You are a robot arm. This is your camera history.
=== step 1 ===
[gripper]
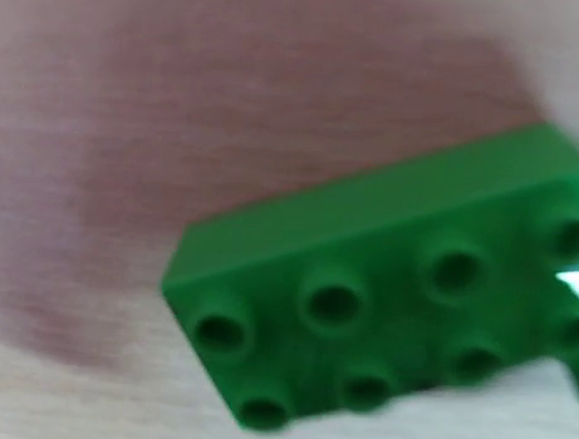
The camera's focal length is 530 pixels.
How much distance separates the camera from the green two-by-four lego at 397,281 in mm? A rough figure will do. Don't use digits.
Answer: sixty-eight millimetres
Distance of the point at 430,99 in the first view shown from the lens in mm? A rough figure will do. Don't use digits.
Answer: seventy-six millimetres
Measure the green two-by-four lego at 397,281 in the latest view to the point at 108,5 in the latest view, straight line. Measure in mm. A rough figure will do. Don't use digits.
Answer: fifty-nine millimetres
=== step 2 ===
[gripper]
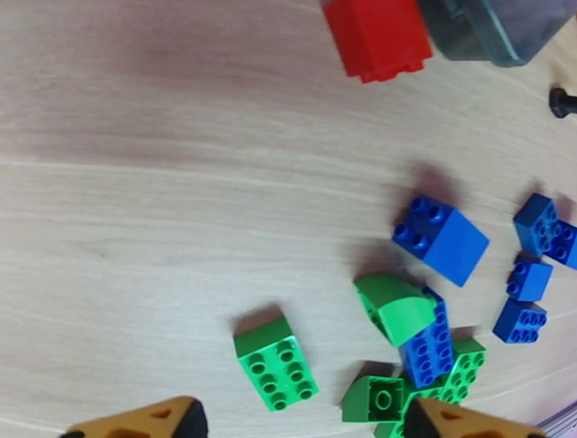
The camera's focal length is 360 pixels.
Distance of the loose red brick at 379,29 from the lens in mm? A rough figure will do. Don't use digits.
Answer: one hundred thirty millimetres
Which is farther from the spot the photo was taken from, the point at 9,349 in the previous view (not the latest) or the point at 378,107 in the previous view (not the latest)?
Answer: the point at 9,349 in the previous view (not the latest)
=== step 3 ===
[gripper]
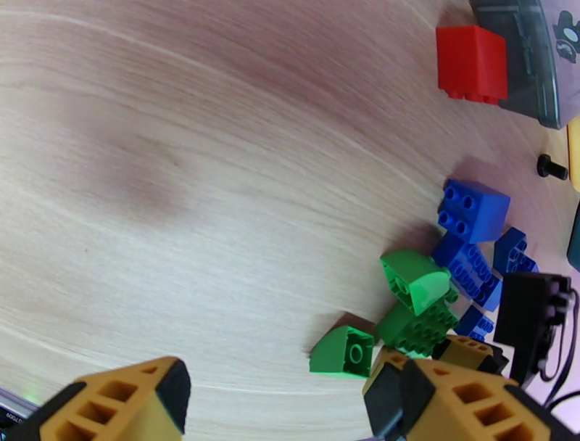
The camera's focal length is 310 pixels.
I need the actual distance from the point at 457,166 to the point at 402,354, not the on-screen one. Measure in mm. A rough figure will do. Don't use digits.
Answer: one hundred thirty-three millimetres
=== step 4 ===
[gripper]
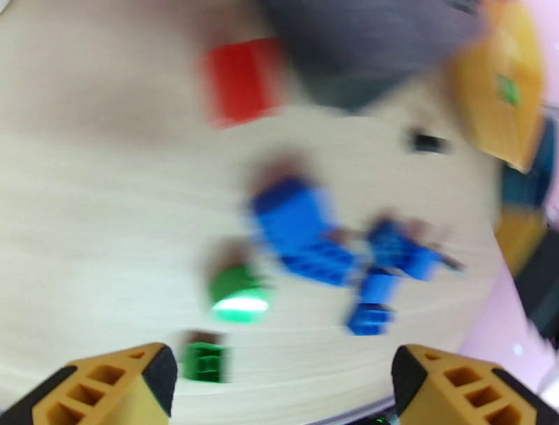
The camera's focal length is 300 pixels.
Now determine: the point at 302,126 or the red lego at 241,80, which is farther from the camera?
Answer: the point at 302,126
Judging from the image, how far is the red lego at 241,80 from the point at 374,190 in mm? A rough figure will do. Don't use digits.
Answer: one hundred forty-nine millimetres
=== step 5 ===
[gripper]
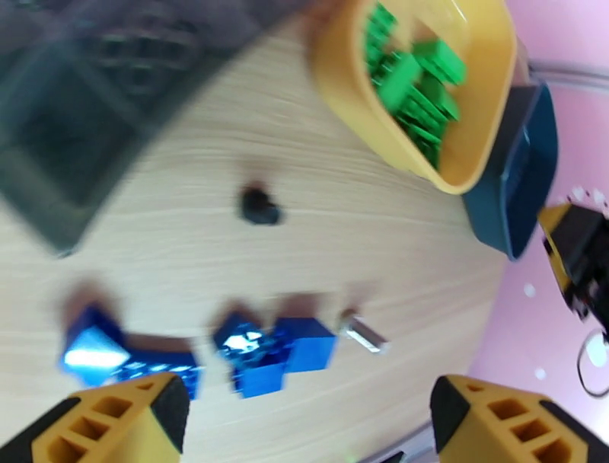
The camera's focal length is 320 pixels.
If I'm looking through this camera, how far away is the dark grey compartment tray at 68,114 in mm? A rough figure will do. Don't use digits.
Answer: eighty-nine millimetres
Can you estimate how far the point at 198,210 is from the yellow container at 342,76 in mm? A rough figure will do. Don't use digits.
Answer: one hundred seventeen millimetres
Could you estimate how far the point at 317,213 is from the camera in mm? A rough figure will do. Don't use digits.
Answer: two hundred thirty-five millimetres
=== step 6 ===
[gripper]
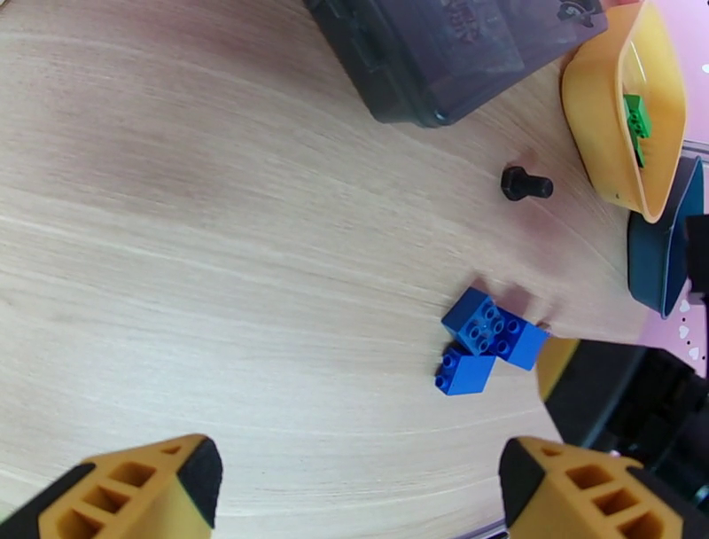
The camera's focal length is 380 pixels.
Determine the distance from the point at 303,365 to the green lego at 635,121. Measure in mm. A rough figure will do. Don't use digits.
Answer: three hundred seventy-five millimetres
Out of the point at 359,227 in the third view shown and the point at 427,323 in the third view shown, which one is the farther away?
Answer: the point at 427,323 in the third view shown
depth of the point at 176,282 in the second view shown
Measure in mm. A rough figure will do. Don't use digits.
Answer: one hundred seventy-two millimetres
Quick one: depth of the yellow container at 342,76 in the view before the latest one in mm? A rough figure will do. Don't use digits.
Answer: one hundred sixty-three millimetres
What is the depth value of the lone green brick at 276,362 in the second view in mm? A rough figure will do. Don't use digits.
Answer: one hundred seventy-seven millimetres
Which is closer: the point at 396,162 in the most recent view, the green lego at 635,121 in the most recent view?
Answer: the point at 396,162 in the most recent view
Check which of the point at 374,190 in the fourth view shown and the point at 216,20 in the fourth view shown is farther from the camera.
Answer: the point at 374,190 in the fourth view shown
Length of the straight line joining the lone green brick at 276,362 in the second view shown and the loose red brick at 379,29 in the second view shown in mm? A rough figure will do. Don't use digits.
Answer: one hundred sixty-six millimetres
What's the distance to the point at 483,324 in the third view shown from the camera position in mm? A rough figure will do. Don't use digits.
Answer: two hundred forty-one millimetres
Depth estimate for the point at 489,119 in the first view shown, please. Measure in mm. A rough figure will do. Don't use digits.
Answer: seventy-seven millimetres
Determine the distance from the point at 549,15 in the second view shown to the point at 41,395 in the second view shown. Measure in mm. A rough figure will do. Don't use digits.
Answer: three hundred sixty-four millimetres
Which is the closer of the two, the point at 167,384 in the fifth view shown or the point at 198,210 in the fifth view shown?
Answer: the point at 167,384 in the fifth view shown
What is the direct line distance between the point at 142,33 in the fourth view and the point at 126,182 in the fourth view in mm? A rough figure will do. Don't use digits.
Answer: eighty-eight millimetres
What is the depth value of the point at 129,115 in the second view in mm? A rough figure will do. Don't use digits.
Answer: one hundred forty-five millimetres
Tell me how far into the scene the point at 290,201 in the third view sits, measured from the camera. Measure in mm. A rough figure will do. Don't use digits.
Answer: one hundred forty-seven millimetres
